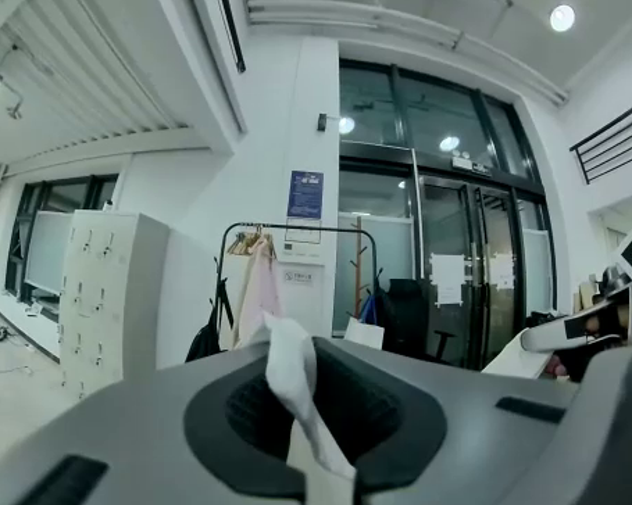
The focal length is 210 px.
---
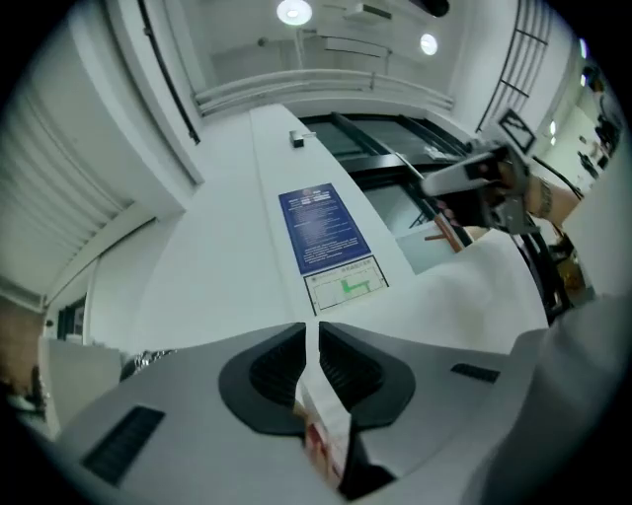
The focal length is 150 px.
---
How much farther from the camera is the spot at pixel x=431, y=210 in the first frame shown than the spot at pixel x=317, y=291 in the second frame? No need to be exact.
1.8 meters
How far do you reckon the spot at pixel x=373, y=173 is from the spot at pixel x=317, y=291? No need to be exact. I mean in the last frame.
1.3 meters
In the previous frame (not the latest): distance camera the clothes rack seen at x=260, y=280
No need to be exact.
1.2 meters
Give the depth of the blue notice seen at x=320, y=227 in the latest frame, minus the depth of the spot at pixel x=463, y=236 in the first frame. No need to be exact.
-1.6 meters
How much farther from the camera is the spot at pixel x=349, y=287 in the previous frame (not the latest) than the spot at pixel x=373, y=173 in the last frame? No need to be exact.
0.8 meters
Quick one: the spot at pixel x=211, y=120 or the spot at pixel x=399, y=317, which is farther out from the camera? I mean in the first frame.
the spot at pixel x=399, y=317
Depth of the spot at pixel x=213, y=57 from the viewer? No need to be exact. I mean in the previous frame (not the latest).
1.1 meters
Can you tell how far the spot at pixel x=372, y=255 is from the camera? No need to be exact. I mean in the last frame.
0.6 meters
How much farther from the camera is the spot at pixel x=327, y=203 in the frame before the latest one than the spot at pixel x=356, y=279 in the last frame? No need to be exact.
1.3 meters
